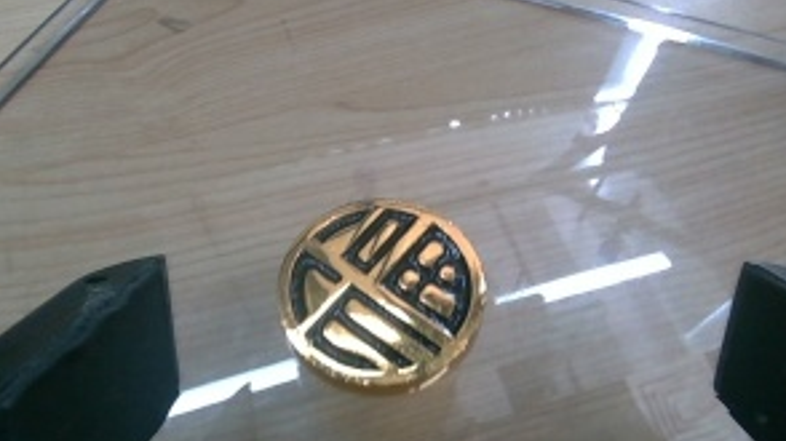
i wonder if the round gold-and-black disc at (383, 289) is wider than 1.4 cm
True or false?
true
